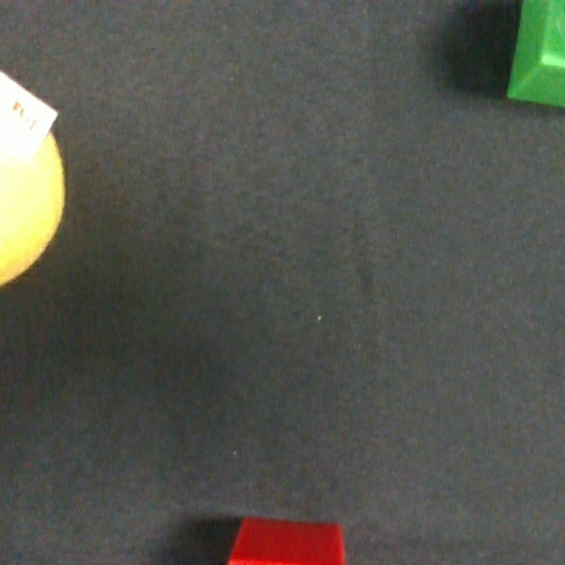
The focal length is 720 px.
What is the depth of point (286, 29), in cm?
23.2
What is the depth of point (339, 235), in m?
0.232
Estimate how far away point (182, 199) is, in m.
0.233
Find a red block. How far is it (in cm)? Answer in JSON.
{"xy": [267, 545], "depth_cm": 21.0}
